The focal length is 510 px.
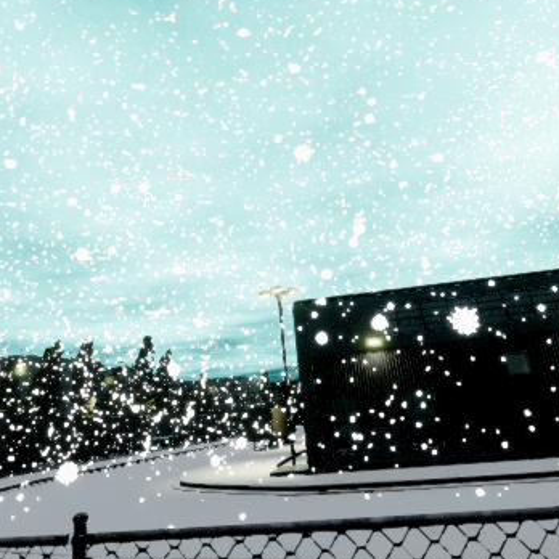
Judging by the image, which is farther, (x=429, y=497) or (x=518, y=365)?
(x=518, y=365)

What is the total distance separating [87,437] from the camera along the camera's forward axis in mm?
56289

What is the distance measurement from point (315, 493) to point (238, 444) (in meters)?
13.1

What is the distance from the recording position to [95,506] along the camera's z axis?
23.1m

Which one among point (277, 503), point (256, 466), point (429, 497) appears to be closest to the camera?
point (429, 497)

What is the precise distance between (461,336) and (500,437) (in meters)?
4.47

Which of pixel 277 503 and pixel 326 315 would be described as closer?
pixel 277 503

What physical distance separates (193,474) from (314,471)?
920 centimetres

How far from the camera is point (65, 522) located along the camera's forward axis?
19.4 metres

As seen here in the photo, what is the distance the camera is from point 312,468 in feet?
81.8

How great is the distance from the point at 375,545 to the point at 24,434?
42378 millimetres

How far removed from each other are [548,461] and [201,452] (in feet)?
157

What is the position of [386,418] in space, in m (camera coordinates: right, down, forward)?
(4.92, 6.17, 25.29)

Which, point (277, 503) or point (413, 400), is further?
point (413, 400)

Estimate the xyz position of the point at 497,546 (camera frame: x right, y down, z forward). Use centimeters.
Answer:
(431, 516, 1133)

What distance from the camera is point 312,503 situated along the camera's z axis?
740 inches

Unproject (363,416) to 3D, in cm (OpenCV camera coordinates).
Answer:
(392, 616, 2549)

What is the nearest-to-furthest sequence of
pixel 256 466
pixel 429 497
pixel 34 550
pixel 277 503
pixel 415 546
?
pixel 415 546
pixel 34 550
pixel 429 497
pixel 277 503
pixel 256 466

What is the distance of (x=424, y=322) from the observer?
85.4 feet

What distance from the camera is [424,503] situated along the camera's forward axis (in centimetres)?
1697

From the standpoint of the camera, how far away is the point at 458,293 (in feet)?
84.9

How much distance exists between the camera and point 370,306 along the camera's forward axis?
26528 mm

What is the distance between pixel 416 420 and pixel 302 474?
581cm
